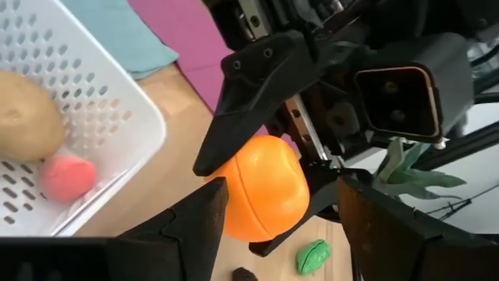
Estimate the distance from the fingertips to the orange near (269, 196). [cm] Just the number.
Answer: 0.7
